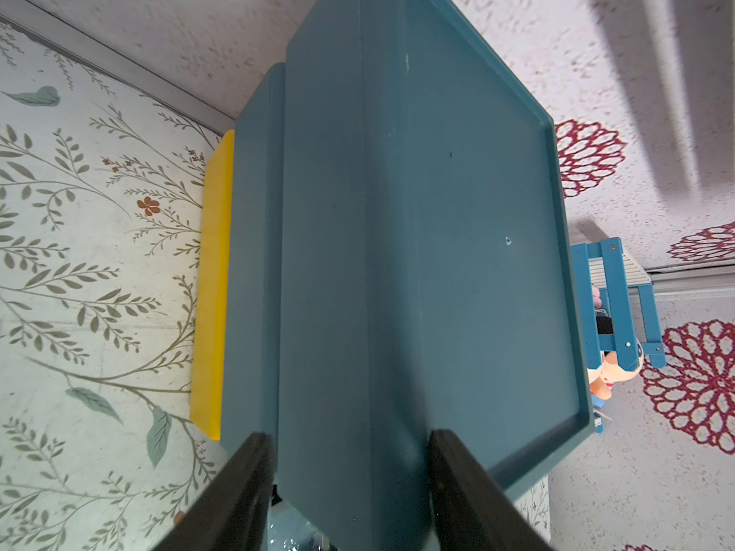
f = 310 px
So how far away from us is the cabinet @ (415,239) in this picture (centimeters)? 10.3 cm.
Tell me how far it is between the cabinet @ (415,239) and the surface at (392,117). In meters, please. 0.042 m.
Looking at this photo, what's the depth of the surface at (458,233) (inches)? 5.3 in.
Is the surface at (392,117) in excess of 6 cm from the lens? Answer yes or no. Yes.
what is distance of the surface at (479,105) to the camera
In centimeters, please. 16.6 cm.
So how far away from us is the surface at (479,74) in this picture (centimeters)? 17.0 cm.
